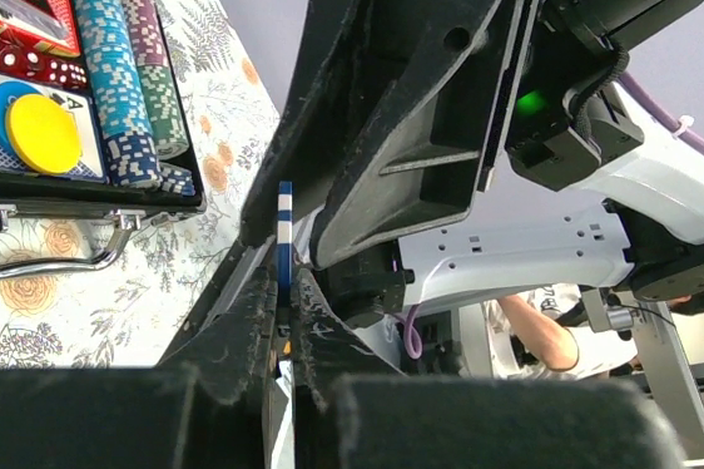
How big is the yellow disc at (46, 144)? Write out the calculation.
Actual size ≈ 4.9 cm
Edge pixels: (30, 96), (56, 173)
Size in pixels = √((56 - 30)² + (173 - 96)²) = 81 px
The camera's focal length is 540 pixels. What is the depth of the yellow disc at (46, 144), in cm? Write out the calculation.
Depth = focal length × actual size / size in pixels = 540 × 4.9 / 81 = 32.7 cm
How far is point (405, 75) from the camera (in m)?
0.162
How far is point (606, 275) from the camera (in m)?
0.459
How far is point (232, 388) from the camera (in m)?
0.070
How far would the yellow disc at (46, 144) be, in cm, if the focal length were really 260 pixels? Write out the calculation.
Depth = focal length × actual size / size in pixels = 260 × 4.9 / 81 = 15.7 cm
